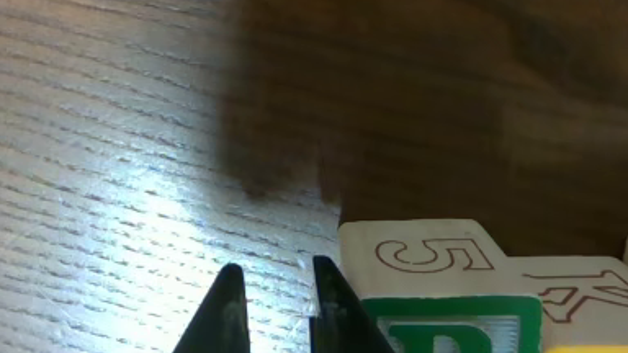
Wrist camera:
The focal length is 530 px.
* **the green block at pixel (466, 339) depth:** 8.3 centimeters
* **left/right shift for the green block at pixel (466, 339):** right 3.2 centimeters
